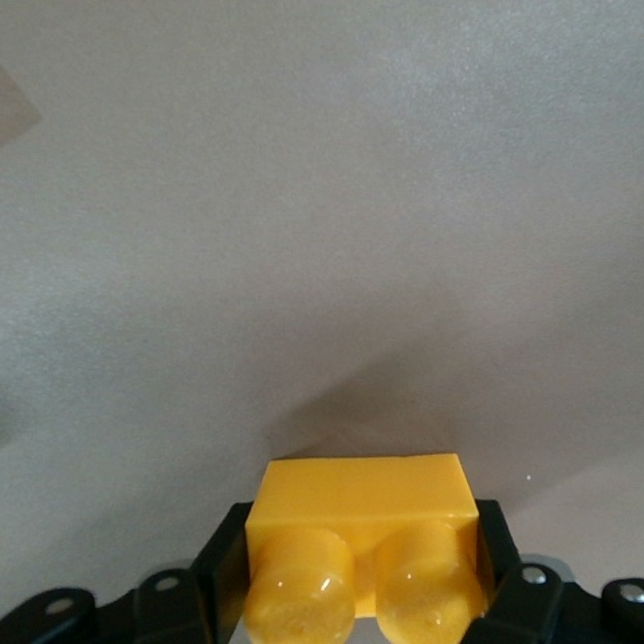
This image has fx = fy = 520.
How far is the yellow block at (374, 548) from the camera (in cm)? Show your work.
True size ≈ 6.0 cm
Opposite edges: (248, 548), (475, 548)
Size in the image = 475 − 248 = 227 px
Depth = focal length × true size ÷ size in the image = 520 × 6.0 ÷ 227 = 13.7 cm
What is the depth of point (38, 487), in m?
0.161
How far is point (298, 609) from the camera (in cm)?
12.0
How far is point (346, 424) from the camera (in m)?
0.167
